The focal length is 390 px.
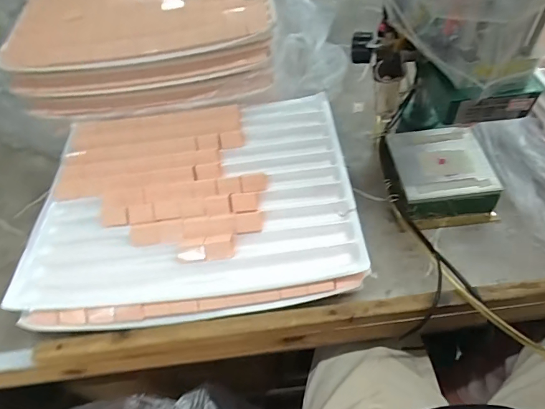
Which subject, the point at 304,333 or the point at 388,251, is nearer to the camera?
the point at 304,333

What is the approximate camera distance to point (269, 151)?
0.546 metres

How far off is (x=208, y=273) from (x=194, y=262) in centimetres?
2.1

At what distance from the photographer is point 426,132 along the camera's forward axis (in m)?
0.551

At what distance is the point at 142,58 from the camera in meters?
0.547

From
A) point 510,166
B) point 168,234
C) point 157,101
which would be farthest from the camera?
point 157,101

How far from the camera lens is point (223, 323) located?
1.420 ft

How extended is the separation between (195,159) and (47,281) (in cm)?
22.6

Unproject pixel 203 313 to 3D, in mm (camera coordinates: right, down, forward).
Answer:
(-76, 120, 433)

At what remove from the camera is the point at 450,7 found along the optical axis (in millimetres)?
317

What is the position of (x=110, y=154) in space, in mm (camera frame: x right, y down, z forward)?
(-224, -69, 551)

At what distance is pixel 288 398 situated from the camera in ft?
2.919

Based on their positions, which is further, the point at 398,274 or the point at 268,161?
the point at 268,161

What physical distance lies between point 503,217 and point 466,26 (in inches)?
11.37

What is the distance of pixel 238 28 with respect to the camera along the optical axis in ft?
1.731

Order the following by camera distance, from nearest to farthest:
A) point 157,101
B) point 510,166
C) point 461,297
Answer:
point 461,297
point 510,166
point 157,101

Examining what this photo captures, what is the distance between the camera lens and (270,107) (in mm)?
611

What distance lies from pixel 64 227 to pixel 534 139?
0.633 metres

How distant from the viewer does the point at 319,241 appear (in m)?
0.454

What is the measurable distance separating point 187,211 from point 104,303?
0.135m

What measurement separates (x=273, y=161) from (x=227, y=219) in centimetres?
11.8

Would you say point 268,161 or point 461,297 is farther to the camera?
point 268,161

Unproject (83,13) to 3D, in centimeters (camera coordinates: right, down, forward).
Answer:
(-27.3, -27.6, 57.6)
